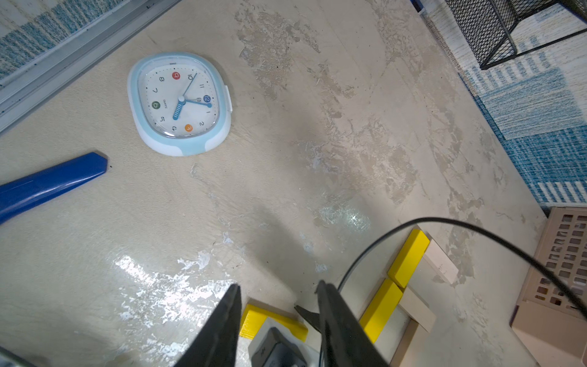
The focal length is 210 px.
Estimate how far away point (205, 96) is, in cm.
23.0
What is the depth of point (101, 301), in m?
0.215
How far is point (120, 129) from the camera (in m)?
0.227
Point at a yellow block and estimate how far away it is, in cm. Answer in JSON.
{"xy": [388, 296], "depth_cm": 32.5}
